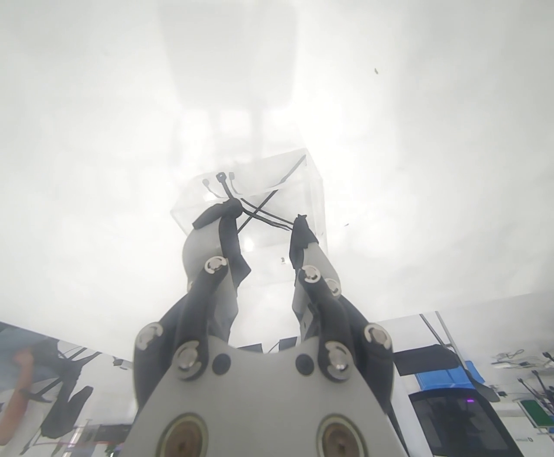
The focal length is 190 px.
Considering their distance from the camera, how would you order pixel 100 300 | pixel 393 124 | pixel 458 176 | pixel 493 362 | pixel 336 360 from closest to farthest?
pixel 336 360 < pixel 393 124 < pixel 458 176 < pixel 100 300 < pixel 493 362

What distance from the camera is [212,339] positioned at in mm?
65

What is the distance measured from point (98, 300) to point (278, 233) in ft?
0.914

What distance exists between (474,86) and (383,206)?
86mm

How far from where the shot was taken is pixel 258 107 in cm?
12.0

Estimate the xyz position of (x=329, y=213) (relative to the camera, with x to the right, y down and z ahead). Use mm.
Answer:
(56, -12, 173)

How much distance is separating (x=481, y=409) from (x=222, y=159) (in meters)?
1.852

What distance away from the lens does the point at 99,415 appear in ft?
14.311

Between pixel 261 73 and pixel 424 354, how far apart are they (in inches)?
62.49

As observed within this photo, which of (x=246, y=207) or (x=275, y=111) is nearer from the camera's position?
(x=275, y=111)

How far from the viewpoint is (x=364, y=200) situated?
0.164 m

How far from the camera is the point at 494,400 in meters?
0.953

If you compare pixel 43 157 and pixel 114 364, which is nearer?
pixel 43 157

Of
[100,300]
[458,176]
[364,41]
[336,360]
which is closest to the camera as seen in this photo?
[336,360]

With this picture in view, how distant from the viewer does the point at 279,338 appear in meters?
0.358

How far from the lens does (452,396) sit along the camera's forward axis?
1.175 metres

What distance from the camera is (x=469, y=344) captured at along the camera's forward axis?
2202 millimetres

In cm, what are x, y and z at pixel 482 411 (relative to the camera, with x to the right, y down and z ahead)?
(118.3, 100.9, 105.6)

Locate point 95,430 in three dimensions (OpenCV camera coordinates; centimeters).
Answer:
(-363.3, 434.0, 410.8)

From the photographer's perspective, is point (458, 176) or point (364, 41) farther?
point (458, 176)

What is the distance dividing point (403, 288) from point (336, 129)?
229 millimetres

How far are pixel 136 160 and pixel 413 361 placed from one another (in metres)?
1.623

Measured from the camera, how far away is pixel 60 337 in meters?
0.351
